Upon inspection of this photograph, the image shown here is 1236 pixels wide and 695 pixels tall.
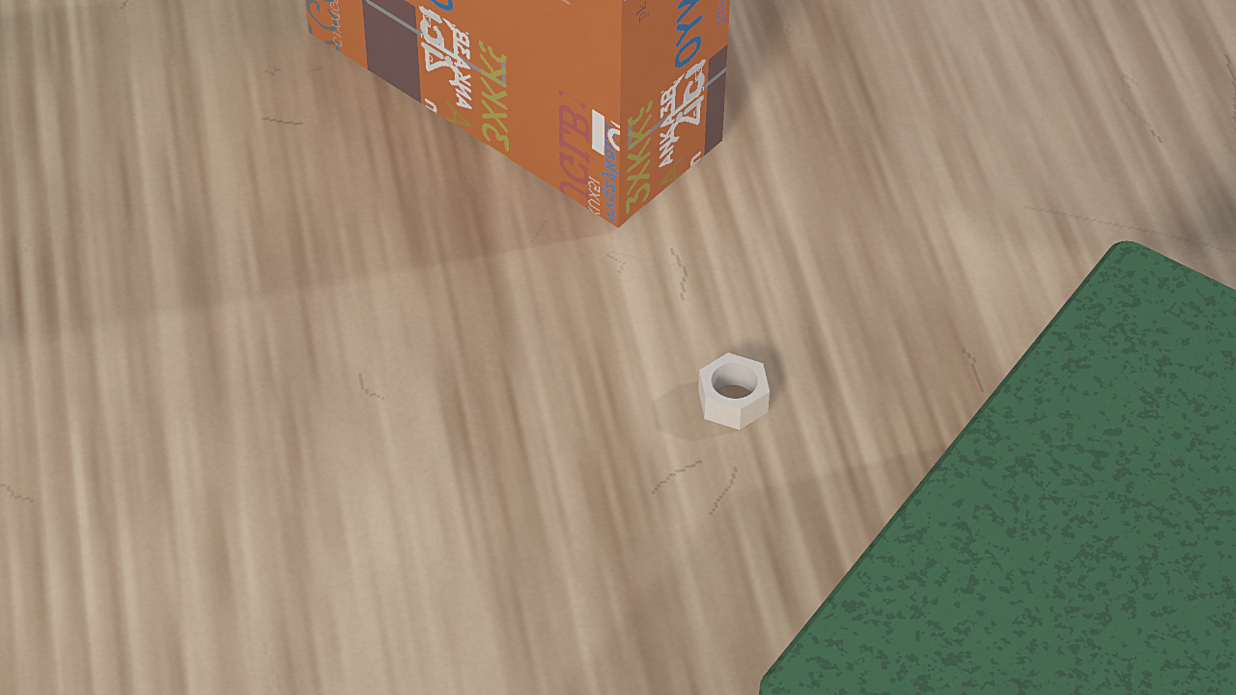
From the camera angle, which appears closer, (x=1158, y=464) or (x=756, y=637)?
(x=1158, y=464)

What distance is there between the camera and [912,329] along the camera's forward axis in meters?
0.421

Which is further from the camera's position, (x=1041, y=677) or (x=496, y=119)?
(x=496, y=119)

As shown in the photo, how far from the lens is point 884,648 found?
0.336 meters

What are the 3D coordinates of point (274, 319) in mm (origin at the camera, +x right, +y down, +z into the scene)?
(-53, -4, 421)

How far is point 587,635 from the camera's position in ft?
1.257

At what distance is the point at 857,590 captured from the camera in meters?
0.341

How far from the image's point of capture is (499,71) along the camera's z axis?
430mm

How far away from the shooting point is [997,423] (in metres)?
0.359

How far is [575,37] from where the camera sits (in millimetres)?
410

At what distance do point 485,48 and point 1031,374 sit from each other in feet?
0.365

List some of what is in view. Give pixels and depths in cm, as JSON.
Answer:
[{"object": "nut", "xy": [739, 375], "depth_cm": 41.2}]

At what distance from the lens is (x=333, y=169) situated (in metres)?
0.442

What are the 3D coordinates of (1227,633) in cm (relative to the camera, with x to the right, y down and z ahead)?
(7.5, 3.5, 33.7)

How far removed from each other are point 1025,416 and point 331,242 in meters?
0.125

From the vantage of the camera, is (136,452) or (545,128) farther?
(545,128)

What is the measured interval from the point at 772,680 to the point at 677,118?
12.4 centimetres

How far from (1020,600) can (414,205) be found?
138 mm
